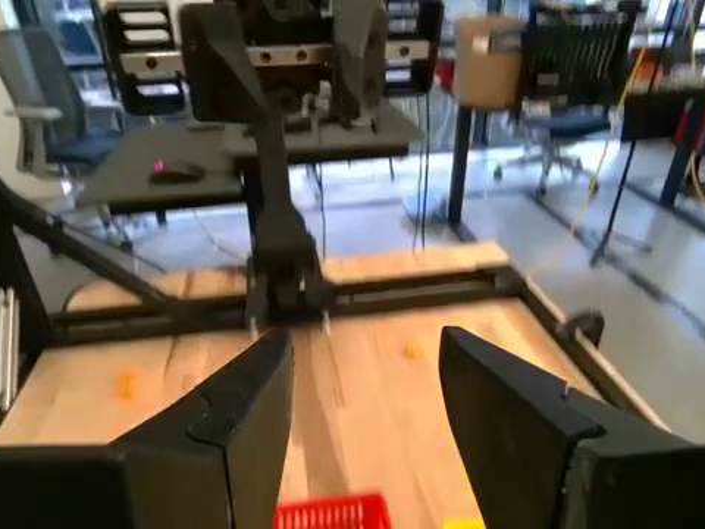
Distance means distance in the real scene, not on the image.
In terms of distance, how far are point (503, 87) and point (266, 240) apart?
6.326 feet

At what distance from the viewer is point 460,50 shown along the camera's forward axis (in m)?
2.218

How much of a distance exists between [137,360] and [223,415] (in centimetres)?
65.7

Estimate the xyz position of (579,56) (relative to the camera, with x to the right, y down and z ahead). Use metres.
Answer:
(0.986, -0.907, 2.112)

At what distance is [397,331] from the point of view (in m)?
0.703

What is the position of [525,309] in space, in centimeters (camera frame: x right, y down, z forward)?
(26.5, 6.9, 74.7)

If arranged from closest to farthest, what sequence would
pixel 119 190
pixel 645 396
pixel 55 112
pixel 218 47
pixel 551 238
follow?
pixel 218 47
pixel 119 190
pixel 645 396
pixel 55 112
pixel 551 238

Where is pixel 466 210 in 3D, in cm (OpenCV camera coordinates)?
(72.2, -34.3, 308.1)

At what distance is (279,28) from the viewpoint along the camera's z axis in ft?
0.854

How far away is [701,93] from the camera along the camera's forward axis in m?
2.420

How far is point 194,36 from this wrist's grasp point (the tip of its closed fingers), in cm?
19.9

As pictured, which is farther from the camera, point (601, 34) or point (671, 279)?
point (671, 279)

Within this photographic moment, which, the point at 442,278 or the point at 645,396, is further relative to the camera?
the point at 645,396

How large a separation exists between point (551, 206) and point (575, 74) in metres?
1.108

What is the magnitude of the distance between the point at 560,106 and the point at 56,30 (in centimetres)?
301.6

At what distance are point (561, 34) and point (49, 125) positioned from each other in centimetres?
251.2

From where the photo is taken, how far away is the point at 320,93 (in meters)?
0.289

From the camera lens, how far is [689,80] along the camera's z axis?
96.41 inches

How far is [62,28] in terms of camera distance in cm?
291.4

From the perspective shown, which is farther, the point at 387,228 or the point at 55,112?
the point at 387,228

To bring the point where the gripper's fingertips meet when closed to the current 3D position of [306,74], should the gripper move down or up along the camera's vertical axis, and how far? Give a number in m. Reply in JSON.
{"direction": "up", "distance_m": 0.129}

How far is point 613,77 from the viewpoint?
2.198m

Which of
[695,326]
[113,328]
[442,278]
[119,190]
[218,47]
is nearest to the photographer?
[218,47]

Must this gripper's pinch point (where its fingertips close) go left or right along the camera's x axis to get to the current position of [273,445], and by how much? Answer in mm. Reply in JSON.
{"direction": "left", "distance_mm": 18}

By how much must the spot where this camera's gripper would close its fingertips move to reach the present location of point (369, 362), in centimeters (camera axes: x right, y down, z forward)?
(1.7, 11.4, 53.8)

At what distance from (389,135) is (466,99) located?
4.554 feet

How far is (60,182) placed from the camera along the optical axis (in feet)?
9.150
